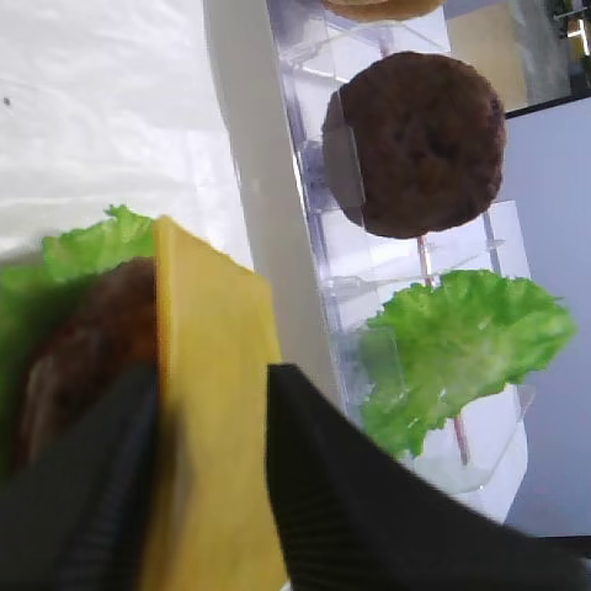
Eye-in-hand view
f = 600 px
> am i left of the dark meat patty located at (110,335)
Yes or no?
No
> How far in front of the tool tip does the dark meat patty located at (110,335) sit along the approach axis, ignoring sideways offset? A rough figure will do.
17 millimetres
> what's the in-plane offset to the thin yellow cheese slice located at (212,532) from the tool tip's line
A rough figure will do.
Left 1 millimetre, down 22 millimetres
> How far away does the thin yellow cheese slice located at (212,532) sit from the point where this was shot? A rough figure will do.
120 millimetres
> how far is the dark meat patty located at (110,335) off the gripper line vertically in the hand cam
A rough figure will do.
Up 7 millimetres
